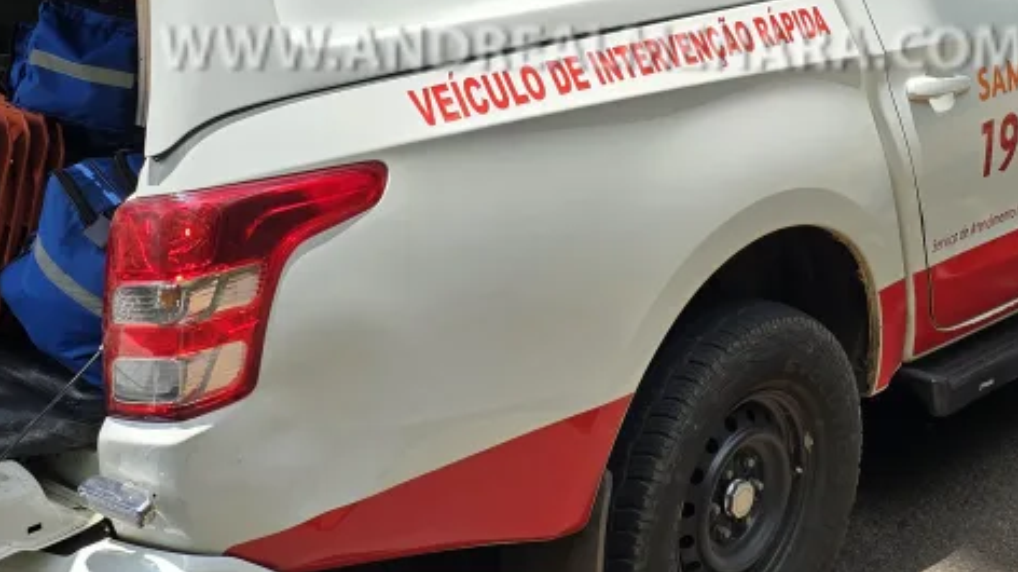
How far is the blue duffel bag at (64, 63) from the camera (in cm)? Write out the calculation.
Edges: (72, 2), (73, 128)
Actual size ≈ 24.4 cm
Apparent size = √((73 - 72)² + (128 - 2)²) = 126 px
Focal length ≈ 1660 px
Distance from the camera = focal length × actual size / apparent size = 1660 × 24.4 / 126 = 321.5 cm
